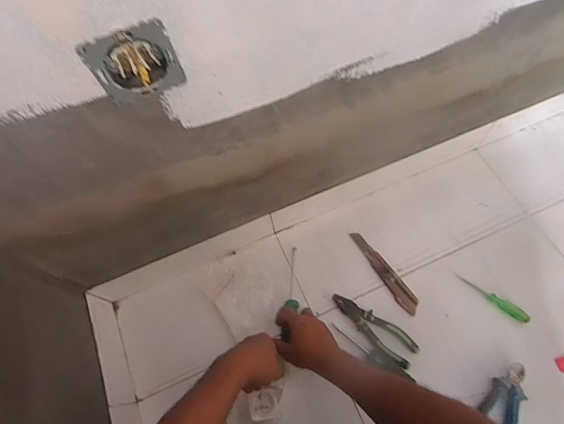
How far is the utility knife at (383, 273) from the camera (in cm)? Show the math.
Opposite edges: (349, 233), (416, 313)
True span across the view ≈ 20.9 cm
Span in pixels = sqrt((416 - 349)^2 + (313 - 233)^2) = 104 px
Focal length ≈ 360 px
Depth = focal length * true span / span in pixels = 360 * 20.9 / 104 = 72.3 cm
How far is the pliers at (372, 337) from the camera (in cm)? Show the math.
Opposite edges: (335, 293), (413, 352)
True span across the view ≈ 18.2 cm
Span in pixels = sqrt((413 - 335)^2 + (352 - 293)^2) = 98 px
Depth = focal length * true span / span in pixels = 360 * 18.2 / 98 = 66.9 cm
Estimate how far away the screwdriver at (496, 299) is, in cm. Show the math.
Opposite edges: (456, 273), (529, 322)
True span across the view ≈ 16.7 cm
Span in pixels = sqrt((529 - 456)^2 + (322 - 273)^2) = 88 px
Depth = focal length * true span / span in pixels = 360 * 16.7 / 88 = 68.3 cm
